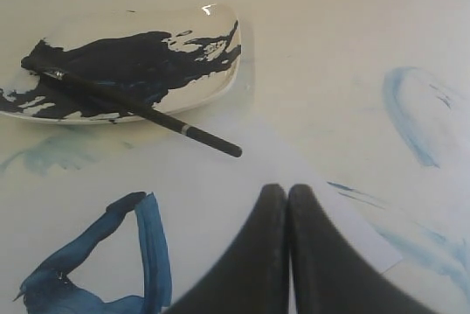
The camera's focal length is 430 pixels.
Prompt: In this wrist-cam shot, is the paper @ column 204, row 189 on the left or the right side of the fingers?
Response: Left for the paper @ column 204, row 189.

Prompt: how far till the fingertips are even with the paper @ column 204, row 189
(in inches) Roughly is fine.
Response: Looks like 7in.

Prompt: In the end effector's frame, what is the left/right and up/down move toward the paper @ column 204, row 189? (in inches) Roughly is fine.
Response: Shift 2in to the left and 4in down.

